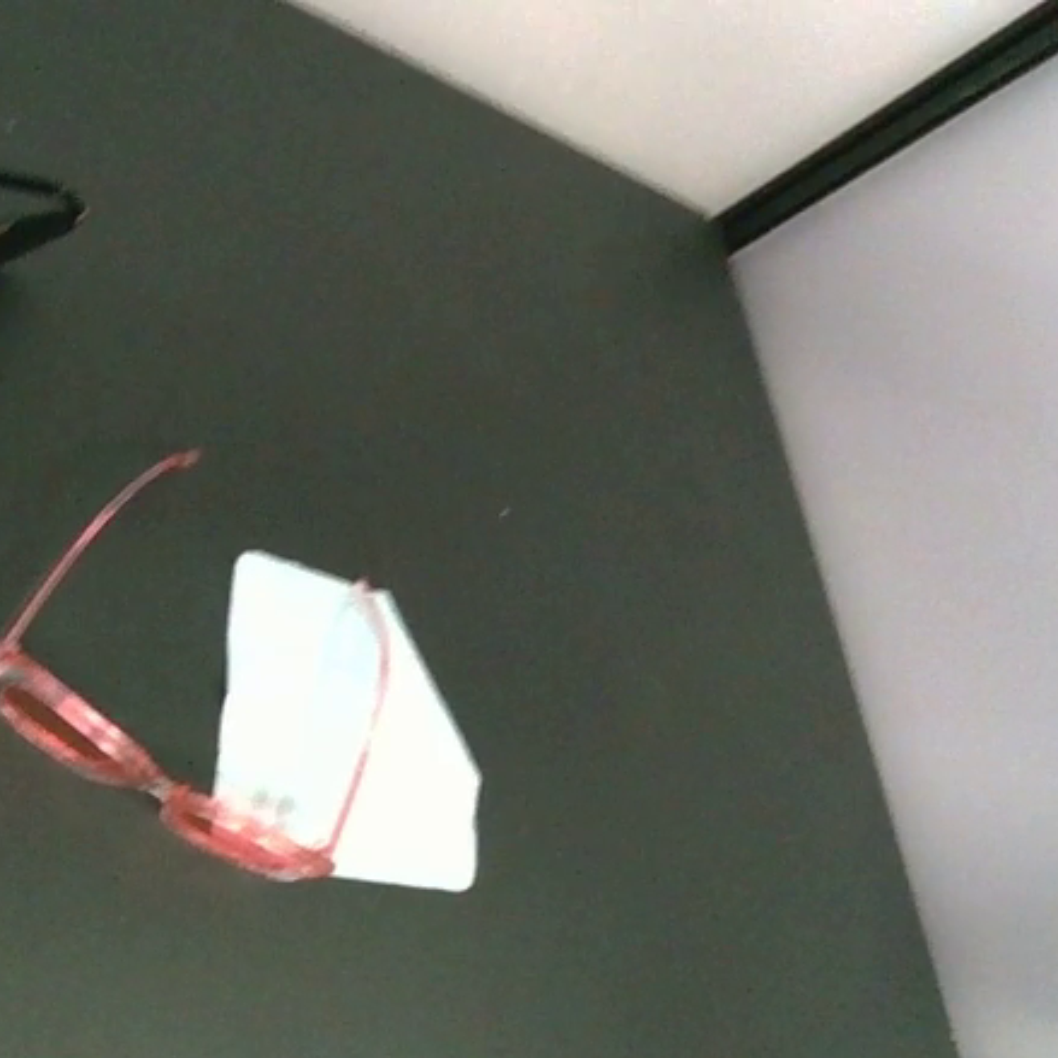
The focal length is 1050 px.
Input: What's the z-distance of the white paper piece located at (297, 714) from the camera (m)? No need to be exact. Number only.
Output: 0.45
